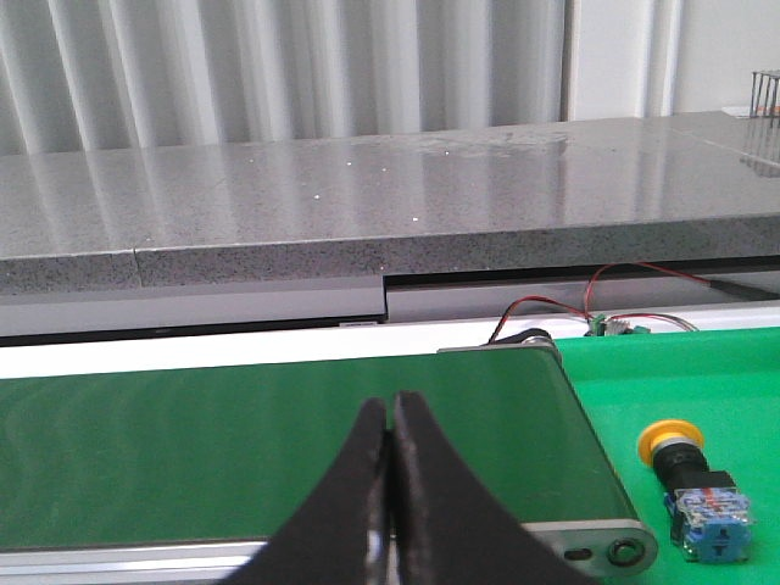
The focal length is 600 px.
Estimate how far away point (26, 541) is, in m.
0.273
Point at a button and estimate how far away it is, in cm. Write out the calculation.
Position in the image: (691, 489)
Edges: (665, 504), (732, 479)
Size in pixels = sqrt((732 - 665)^2 + (504 - 479)^2) = 72 px
Real size: about 3.8 cm
Distance = focal length * real size / size in pixels = 600 * 3.8 / 72 = 31.7 cm
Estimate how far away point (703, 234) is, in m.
0.541
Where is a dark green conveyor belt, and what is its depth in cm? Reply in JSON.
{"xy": [245, 452], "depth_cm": 32.0}
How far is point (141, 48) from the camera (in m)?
1.001
